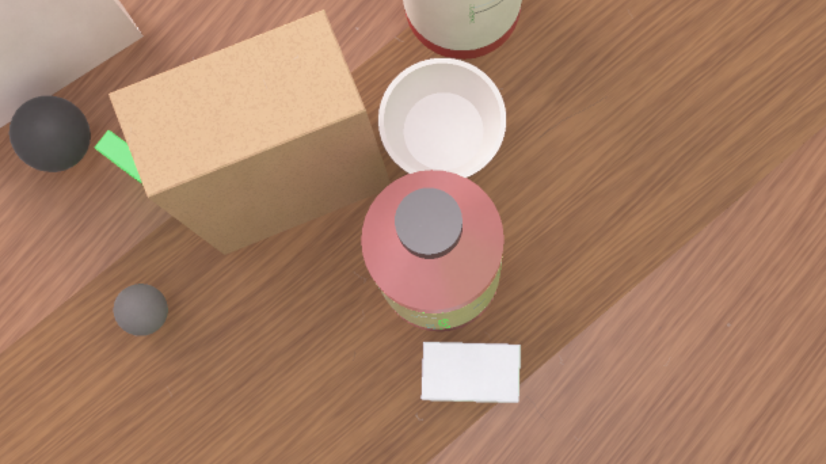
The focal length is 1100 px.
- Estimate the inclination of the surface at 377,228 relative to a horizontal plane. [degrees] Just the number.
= 53
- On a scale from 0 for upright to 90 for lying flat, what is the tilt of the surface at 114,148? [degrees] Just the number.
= 90
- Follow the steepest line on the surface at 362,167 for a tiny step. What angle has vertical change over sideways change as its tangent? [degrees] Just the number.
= 90
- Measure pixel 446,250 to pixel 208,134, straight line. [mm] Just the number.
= 117
